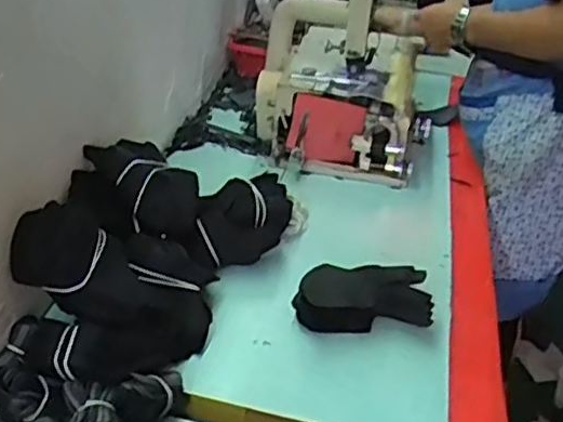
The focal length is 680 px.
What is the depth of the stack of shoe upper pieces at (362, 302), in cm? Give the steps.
Opposite edges: (292, 300), (432, 300)
Real size ≈ 17.3 cm
Size in pixels = 432 - 292 = 140 px
Distance from the camera = focal length * real size / size in pixels = 680 * 17.3 / 140 = 84.0 cm
